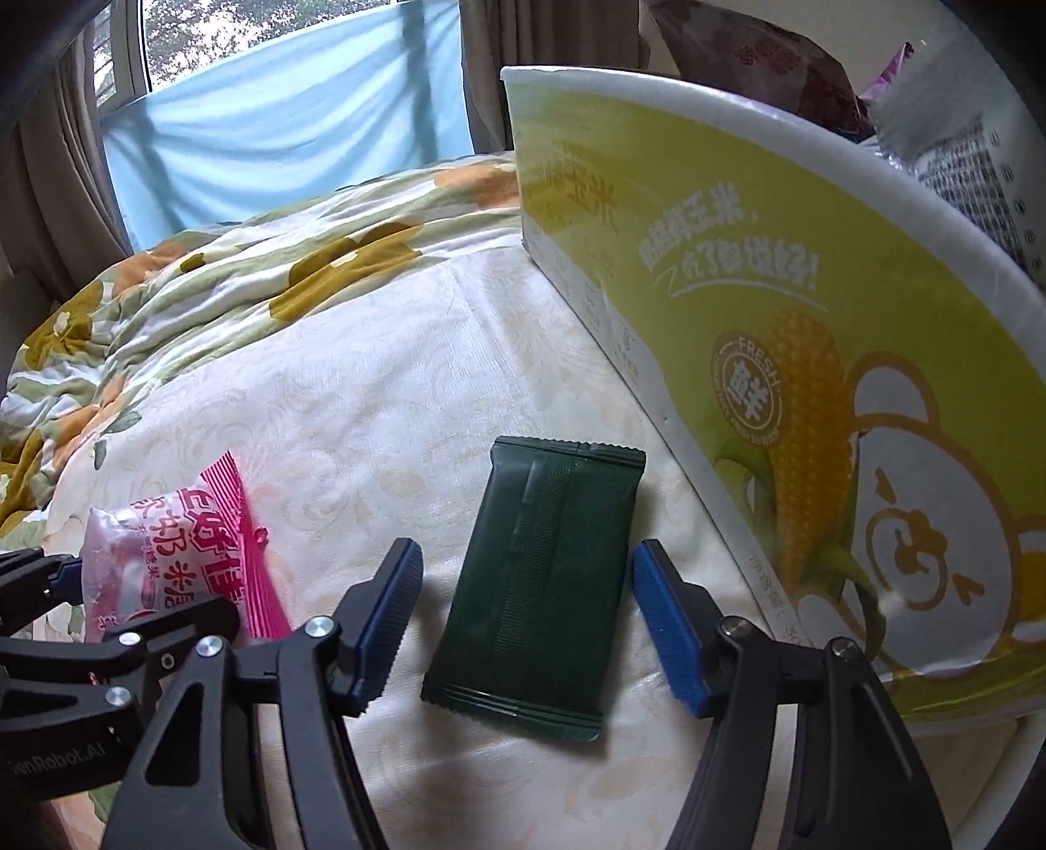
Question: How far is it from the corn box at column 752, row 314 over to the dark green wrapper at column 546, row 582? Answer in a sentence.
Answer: Measured in 3D, the distance from the corn box at column 752, row 314 to the dark green wrapper at column 546, row 582 is 8.9 cm.

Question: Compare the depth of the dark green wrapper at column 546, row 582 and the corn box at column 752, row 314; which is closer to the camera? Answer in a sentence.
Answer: Of the dark green wrapper at column 546, row 582 and the corn box at column 752, row 314, the shallower in depth is the corn box.

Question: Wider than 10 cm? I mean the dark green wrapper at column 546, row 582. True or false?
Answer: false

